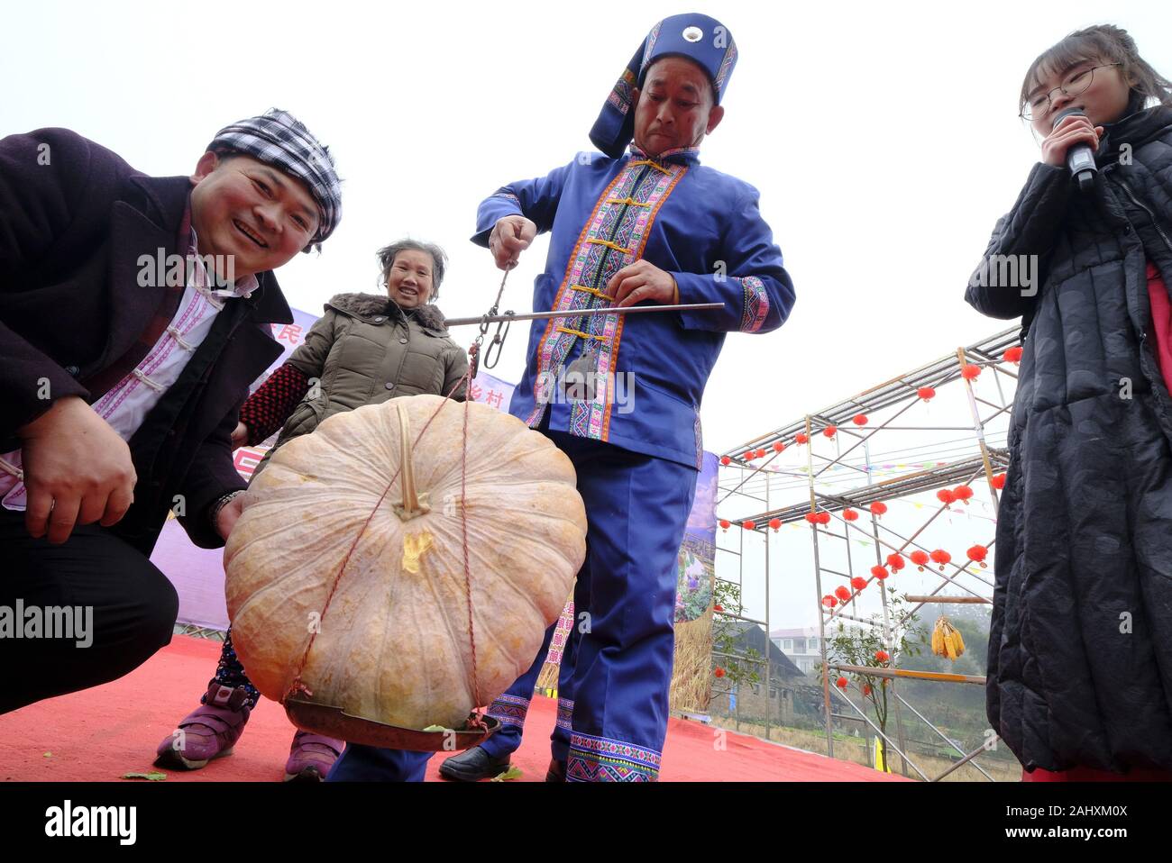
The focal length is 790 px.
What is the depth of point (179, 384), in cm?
133.5
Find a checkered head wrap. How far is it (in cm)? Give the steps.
Position in the image: (289, 159)
Opposite edges: (242, 120), (341, 209)
Size in the image = √((341 - 242)² + (209 - 120)²) = 133 px
Actual size ≈ 22.2 cm
Distance = focal length × actual size / size in the image = 790 × 22.2 / 133 = 131.9 cm
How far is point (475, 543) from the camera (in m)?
1.054
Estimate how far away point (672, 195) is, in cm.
164.4
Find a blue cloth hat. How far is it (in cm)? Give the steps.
Position in the image: (657, 46)
Opposite edges: (590, 137), (721, 23)
Size in the image = √((721 - 590)² + (137 - 23)²) = 174 px
Actual size ≈ 35.8 cm
Distance = focal length × actual size / size in the image = 790 × 35.8 / 174 = 162.5 cm
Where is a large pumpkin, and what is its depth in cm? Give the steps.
Position in the image: (403, 561)
Opposite edges: (234, 641), (572, 476)
Size in the image = √((572 - 234)² + (641 - 476)²) = 376 px
Actual size ≈ 49.8 cm
Distance = focal length × actual size / size in the image = 790 × 49.8 / 376 = 104.6 cm
